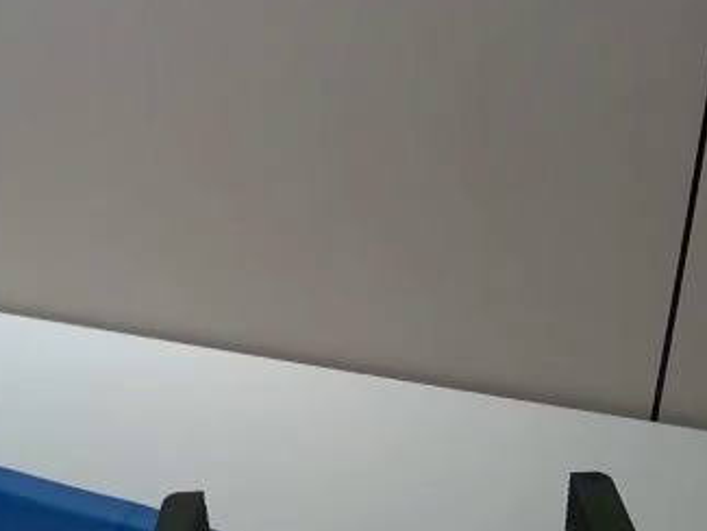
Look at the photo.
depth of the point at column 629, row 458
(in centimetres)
52.4cm, roughly.
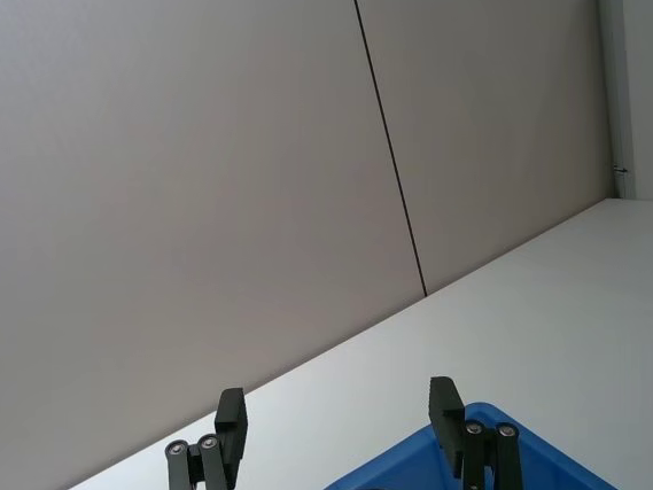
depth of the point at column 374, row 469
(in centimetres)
29.9cm, roughly.
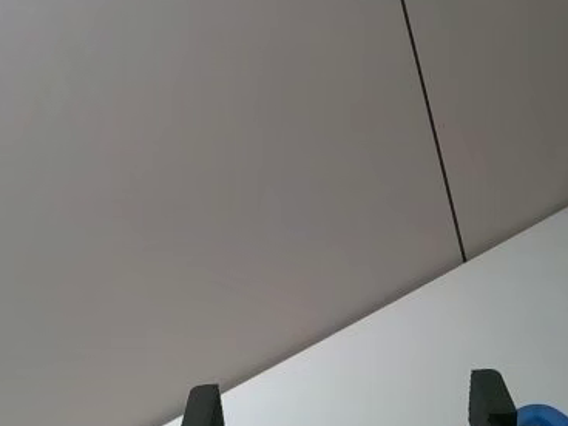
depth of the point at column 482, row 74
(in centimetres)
62.4cm, roughly.
